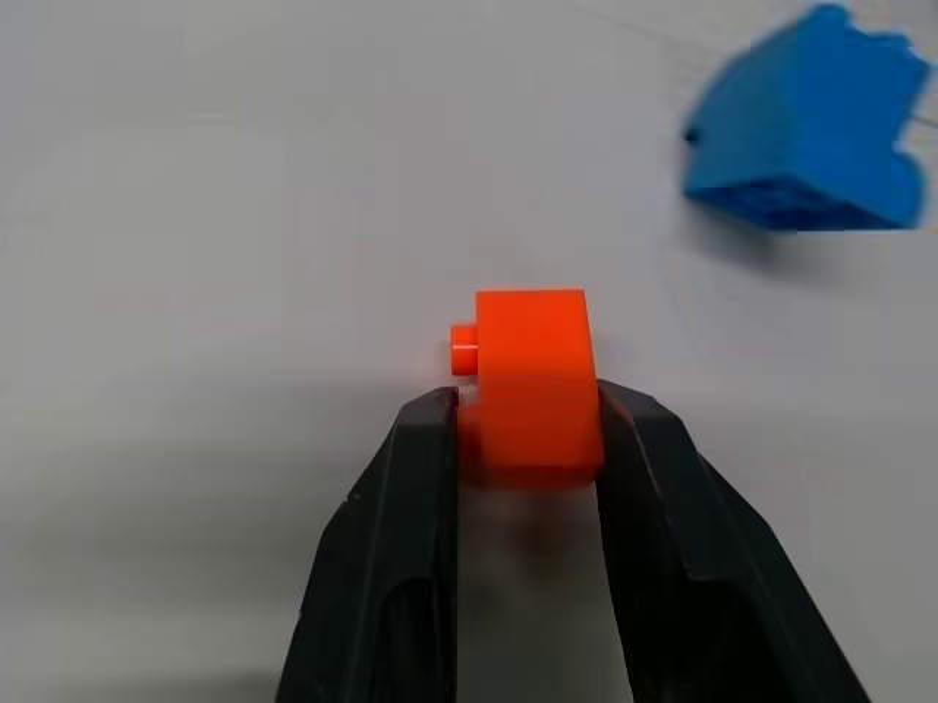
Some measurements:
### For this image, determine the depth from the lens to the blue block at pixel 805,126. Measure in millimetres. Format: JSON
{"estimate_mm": 100}

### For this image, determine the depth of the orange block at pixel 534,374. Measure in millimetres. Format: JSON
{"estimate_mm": 87}

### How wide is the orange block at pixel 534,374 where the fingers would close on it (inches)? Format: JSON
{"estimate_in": 0.7}

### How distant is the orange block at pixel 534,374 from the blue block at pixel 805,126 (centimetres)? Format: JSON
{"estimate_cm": 6.7}

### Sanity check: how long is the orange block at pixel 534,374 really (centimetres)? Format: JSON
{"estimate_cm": 3.2}

